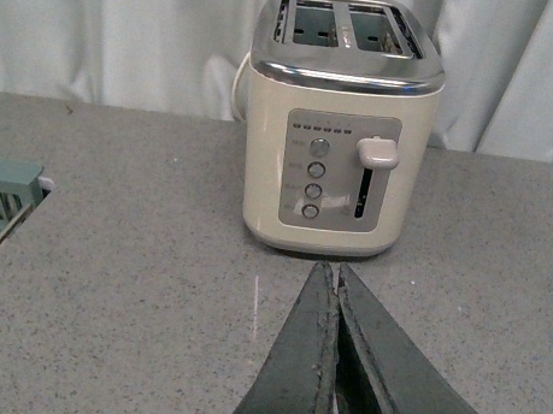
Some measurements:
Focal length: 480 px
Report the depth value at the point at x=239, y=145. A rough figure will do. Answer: about 24 inches
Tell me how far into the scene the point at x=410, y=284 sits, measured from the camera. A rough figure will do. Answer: about 17 inches
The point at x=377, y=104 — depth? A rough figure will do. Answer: about 13 inches
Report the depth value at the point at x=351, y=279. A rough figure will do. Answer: about 4 inches
